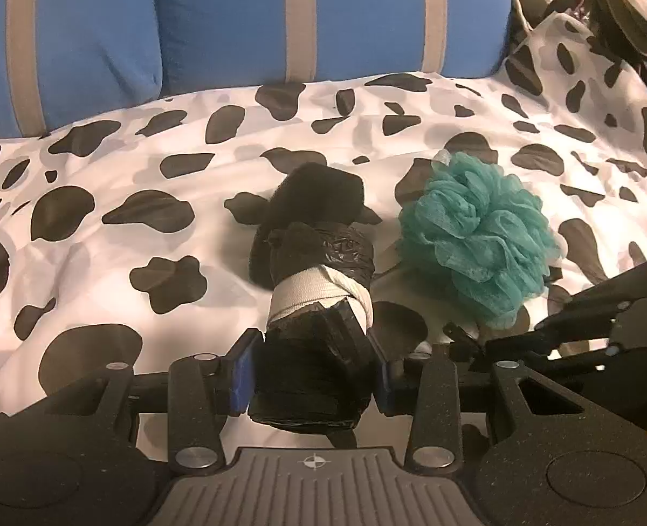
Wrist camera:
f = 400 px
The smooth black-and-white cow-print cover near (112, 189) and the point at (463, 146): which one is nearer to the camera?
the smooth black-and-white cow-print cover near (112, 189)

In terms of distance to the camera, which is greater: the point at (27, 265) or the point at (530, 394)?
the point at (27, 265)

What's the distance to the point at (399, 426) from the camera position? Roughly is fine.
0.23 meters

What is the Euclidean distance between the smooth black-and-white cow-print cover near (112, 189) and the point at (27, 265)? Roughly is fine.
0.11 meters

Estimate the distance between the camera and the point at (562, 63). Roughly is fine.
0.55 meters

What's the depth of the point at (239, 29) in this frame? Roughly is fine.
0.47 meters

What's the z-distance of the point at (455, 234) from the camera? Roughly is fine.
0.25 meters

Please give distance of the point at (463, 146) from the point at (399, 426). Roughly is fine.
0.35 meters

